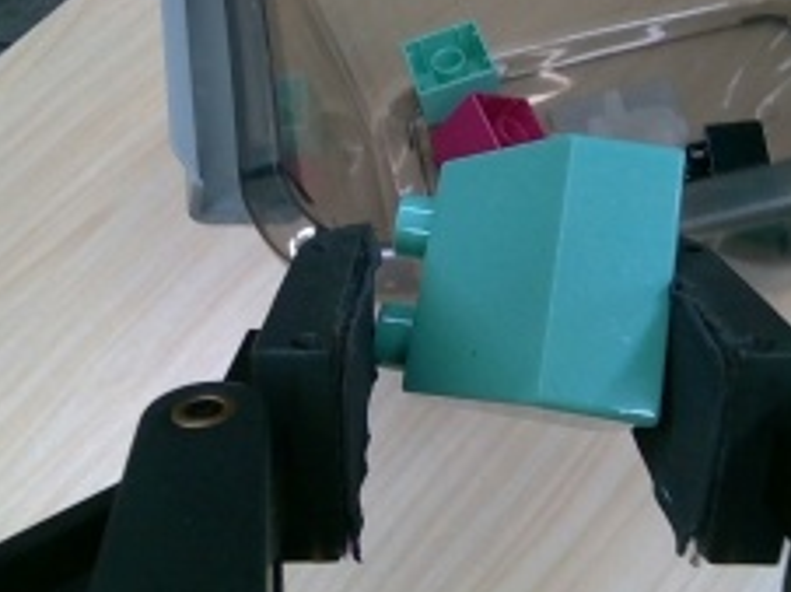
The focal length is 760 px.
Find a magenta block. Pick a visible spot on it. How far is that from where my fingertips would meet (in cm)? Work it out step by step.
Where the fingertips would meet: pixel (502, 296), depth: about 11.2 cm
Magenta block: pixel (491, 120), depth: about 29.2 cm
Forward = object depth - fingertip depth = 29.2 - 11.2 = 18.0 cm
Right of the fingertips: about 1.3 cm
Down from the fingertips: about -5.7 cm
Straight-line distance = sqrt(forward^2 + right^2 + down^2) = sqrt(18.0^2 + 1.3^2 + (-5.7)^2) = 18.9 cm
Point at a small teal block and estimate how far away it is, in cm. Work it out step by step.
Pixel: (453, 68)
Opposite edges: (415, 85), (489, 54)
Span in the image = sqrt((489 - 415)^2 + (85 - 54)^2) = 80 px
Actual span: about 3.2 cm
Depth = focal length * actual span / span in the image = 760 * 3.2 / 80 = 30.4 cm
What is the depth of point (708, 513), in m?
0.076
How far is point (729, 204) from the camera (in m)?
0.150
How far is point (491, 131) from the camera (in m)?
0.286
